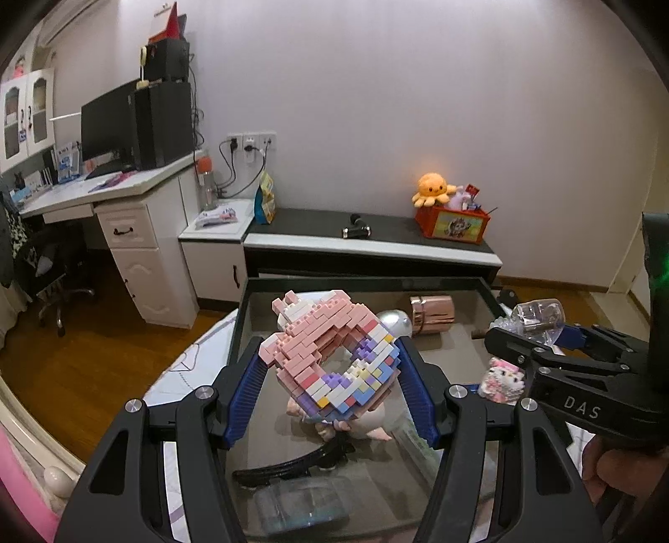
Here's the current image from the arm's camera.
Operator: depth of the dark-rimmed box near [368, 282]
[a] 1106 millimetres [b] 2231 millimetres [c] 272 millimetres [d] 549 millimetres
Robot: [c] 272 millimetres
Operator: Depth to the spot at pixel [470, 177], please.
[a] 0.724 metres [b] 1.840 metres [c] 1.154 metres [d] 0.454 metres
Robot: [c] 1.154 metres
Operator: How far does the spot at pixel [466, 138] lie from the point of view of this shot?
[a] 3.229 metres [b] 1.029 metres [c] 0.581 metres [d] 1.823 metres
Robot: [b] 1.029 metres
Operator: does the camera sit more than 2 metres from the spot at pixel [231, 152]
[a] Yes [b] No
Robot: [b] No
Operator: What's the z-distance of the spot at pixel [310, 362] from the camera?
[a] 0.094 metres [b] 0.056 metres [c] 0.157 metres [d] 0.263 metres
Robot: [a] 0.094 metres
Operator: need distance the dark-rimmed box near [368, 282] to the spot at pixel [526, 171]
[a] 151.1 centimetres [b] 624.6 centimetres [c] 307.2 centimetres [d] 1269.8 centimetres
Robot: [a] 151.1 centimetres
